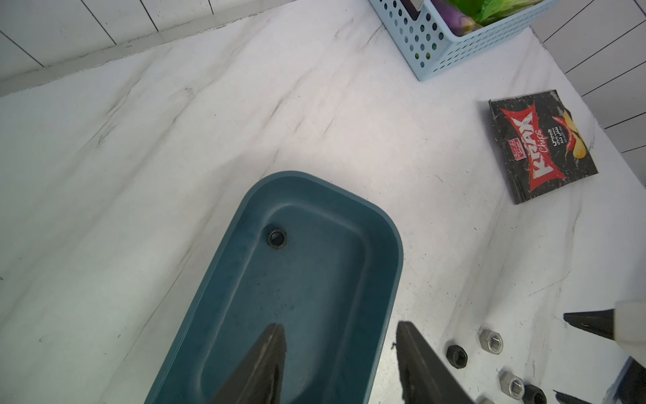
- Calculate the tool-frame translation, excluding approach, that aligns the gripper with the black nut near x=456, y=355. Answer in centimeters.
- The in-plane displacement from the gripper axis to the black nut near x=456, y=355 amounts to 15.1cm right and 19.6cm down.
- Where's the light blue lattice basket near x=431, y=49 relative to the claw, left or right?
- Easy: right.
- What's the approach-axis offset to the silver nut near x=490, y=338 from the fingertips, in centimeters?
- Something like 12.1cm.
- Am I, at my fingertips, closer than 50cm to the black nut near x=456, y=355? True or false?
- True.
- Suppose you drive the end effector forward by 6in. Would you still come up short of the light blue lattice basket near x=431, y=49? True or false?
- True.
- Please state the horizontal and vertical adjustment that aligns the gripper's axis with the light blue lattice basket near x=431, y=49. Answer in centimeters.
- Go 13.4cm right and 12.4cm up.
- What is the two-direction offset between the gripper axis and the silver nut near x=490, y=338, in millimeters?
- It's 197mm right and 185mm down in the gripper's frame.
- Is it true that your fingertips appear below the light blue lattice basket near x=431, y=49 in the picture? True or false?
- True.
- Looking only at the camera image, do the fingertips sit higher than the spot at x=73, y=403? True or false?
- True.
